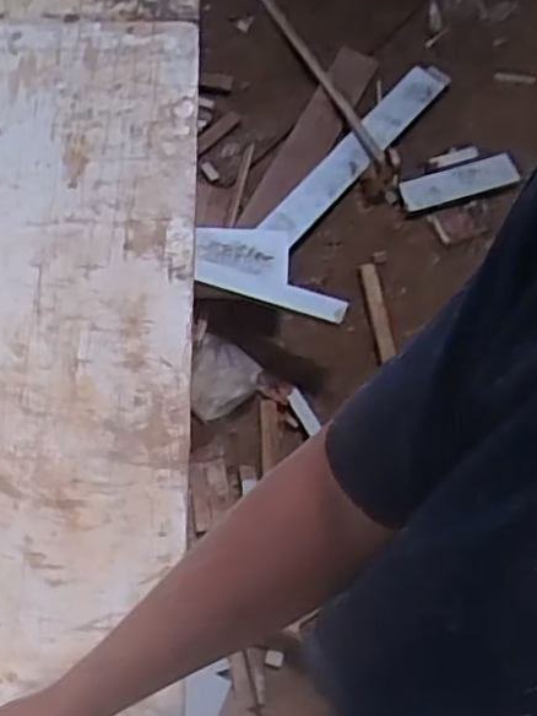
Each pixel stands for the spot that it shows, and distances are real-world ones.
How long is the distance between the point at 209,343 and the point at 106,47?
0.75 m

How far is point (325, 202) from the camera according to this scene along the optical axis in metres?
1.69

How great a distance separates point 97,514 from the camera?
0.63 metres

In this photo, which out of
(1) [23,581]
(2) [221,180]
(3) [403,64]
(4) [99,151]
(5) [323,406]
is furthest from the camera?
(3) [403,64]

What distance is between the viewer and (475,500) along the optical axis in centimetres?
32.3

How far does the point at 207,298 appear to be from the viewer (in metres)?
1.50

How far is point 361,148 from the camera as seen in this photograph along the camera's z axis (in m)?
1.75

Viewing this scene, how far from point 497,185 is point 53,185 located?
1265mm

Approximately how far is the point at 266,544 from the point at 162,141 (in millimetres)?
477

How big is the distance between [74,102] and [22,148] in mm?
74

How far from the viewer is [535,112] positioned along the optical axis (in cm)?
190.1

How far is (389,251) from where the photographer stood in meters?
1.67

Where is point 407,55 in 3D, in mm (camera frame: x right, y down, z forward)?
(312, -698, 1944)

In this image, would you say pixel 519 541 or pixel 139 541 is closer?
pixel 519 541

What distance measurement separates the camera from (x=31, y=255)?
0.72 m

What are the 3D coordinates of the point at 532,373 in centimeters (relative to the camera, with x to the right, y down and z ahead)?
(9.7, 0.8, 29.9)

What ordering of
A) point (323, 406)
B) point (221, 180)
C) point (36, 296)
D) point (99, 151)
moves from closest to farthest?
point (36, 296) → point (99, 151) → point (323, 406) → point (221, 180)

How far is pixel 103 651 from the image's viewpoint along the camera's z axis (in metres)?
0.48

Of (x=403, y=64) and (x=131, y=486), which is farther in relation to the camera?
(x=403, y=64)

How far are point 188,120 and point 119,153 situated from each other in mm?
81

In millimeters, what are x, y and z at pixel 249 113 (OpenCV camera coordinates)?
(-53, -543, 1791)

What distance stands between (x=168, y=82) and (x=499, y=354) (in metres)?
0.61

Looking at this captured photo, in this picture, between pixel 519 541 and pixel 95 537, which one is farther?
pixel 95 537
